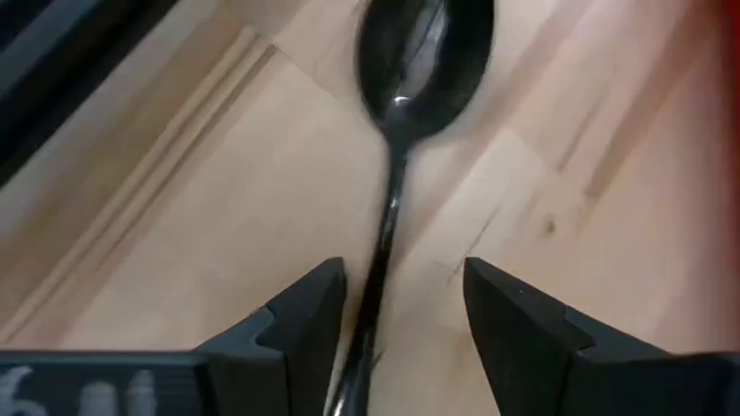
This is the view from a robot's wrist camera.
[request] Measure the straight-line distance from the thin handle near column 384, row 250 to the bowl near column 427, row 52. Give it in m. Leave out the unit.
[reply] 0.055
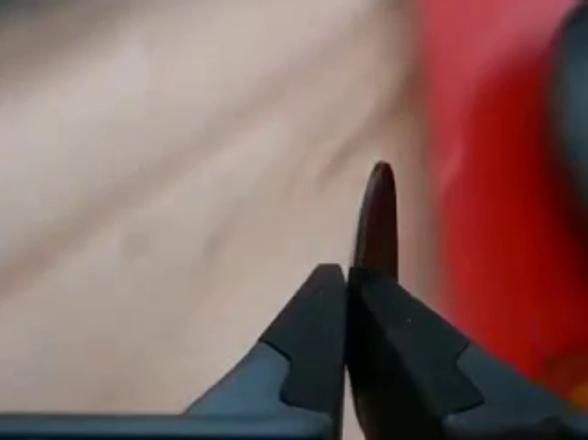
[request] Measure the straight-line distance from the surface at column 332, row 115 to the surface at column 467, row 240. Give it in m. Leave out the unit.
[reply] 0.086
